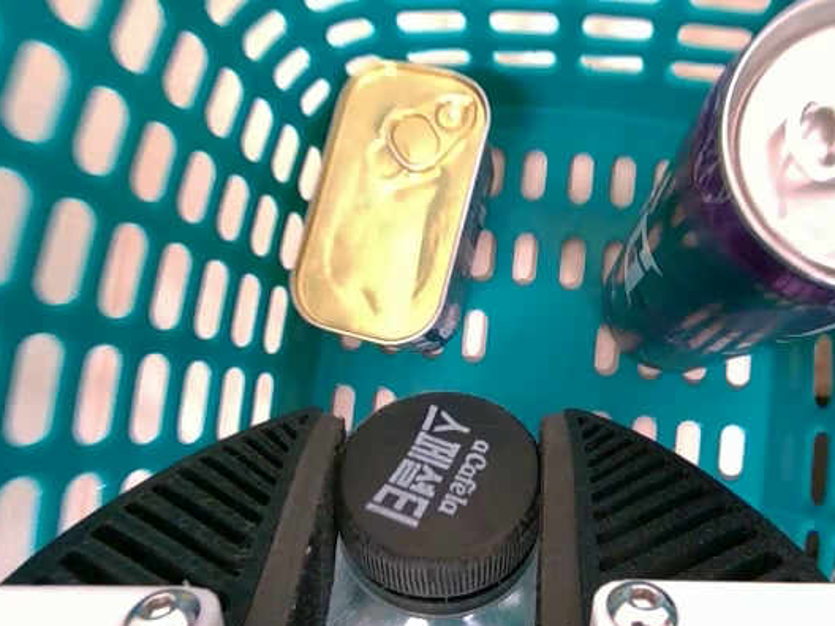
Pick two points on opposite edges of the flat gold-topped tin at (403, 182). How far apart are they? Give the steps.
Real span ≈ 10.3 cm
Endpoints: (363, 341), (433, 68)
Apparent span = √((433 - 363)² + (341 - 68)²) = 282 px
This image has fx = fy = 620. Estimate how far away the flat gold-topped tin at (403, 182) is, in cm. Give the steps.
Depth = focal length × real span / apparent span = 620 × 10.3 / 282 = 22.6 cm
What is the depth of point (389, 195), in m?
0.221
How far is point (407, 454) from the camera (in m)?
0.114
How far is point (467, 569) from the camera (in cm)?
10.1
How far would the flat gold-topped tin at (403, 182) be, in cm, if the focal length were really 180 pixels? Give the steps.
Depth = focal length × real span / apparent span = 180 × 10.3 / 282 = 6.6 cm
